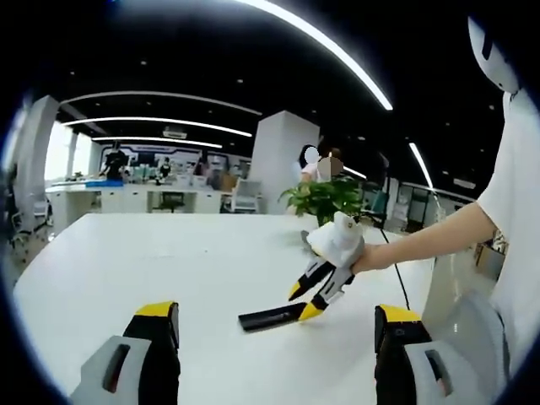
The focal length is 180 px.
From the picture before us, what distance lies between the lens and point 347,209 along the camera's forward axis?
74.5 cm

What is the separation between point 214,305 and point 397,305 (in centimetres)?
45.8

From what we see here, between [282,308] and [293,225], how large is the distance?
85.5cm

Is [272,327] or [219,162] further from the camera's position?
[219,162]

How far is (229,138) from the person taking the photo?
440.3 cm

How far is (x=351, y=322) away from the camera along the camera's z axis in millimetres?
310

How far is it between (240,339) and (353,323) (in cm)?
23.0

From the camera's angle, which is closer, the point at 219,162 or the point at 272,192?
the point at 272,192

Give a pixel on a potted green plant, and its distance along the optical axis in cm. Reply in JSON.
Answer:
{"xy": [324, 197], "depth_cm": 73.8}

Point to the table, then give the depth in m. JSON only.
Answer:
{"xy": [169, 261], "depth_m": 0.430}

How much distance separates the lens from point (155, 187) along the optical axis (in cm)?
213.6

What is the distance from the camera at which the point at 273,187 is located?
2863 mm

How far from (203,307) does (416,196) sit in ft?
19.278

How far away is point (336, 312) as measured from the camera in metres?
0.345

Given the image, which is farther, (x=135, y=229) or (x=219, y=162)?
(x=219, y=162)

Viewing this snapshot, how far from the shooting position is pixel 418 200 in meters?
4.182

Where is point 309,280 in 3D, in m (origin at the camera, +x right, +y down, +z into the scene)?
(0.057, 0.121, 0.325)

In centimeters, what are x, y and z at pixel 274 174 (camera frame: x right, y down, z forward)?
(-7.6, -70.4, 285.0)

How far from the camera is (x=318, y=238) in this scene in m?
0.275

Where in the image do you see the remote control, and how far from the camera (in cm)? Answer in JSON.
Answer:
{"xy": [270, 318], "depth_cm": 29.2}
